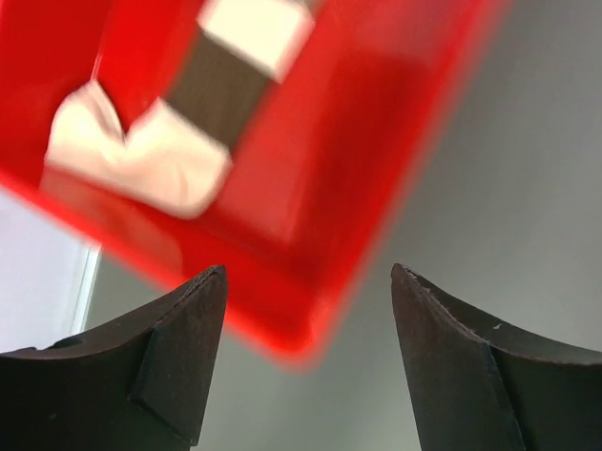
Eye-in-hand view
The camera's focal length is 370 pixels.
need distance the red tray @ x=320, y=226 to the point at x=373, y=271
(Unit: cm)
5.0
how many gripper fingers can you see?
Two
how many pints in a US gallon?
There are eight US pints in a US gallon.
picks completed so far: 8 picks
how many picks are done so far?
8 picks are done so far.
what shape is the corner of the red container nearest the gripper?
It's a rounded corner.
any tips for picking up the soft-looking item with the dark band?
Pinch a raised fold gently and lift slowly so it doesn't snag on the side.
